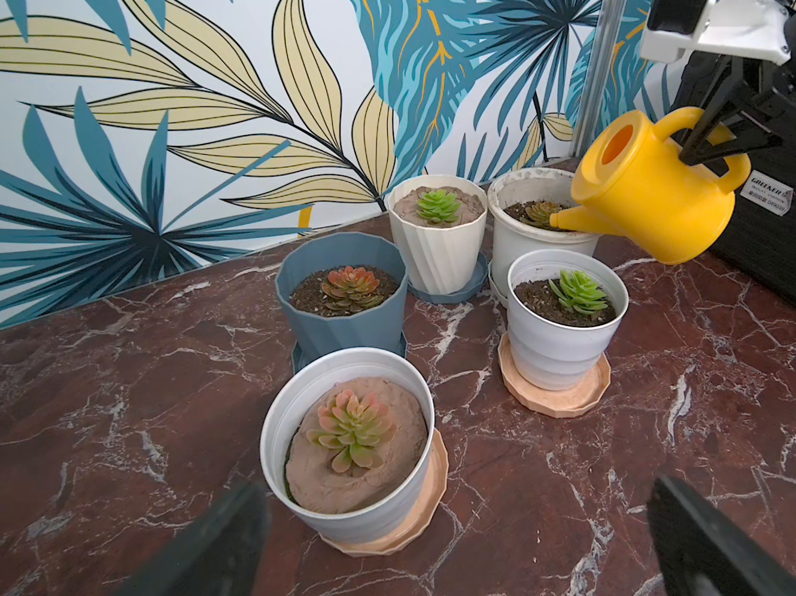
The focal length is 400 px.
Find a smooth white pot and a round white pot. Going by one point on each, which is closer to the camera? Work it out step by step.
Smooth white pot: pixel (359, 526), depth ~ 28.5 cm
Round white pot: pixel (440, 250), depth ~ 51.5 cm
Depths: 28.5 < 51.5
Closer: smooth white pot
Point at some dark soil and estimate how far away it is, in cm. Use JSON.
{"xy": [535, 295], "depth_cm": 47.5}
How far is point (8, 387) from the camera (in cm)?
44.7
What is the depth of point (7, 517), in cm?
35.5
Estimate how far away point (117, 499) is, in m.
0.370
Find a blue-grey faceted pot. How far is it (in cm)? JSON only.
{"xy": [324, 335], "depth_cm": 39.0}
